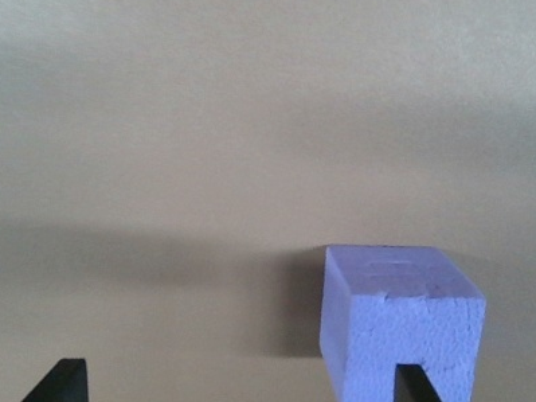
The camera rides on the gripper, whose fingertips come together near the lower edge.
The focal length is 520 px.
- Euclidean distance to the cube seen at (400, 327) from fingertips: 8.1cm
